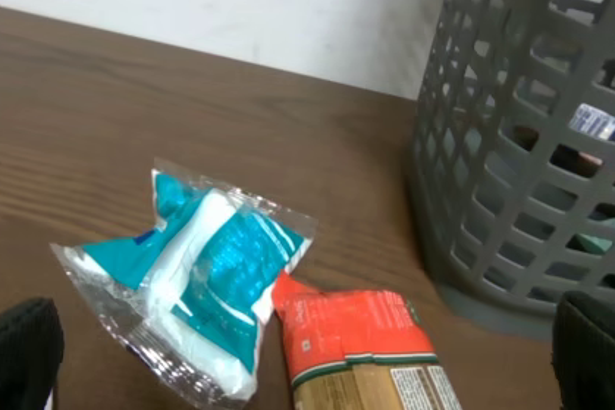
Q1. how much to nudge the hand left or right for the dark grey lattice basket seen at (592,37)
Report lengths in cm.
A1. From here, 12.9 cm to the right.

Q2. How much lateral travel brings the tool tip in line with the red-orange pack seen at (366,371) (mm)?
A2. Close to 40 mm to the right.

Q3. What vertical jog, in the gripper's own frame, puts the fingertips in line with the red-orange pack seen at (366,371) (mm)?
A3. The gripper should go 125 mm down.

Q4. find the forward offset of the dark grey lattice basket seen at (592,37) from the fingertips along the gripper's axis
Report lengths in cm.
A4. 13.1 cm or so.

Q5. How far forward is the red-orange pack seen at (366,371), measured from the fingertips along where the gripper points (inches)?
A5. Roughly 3.7 in.

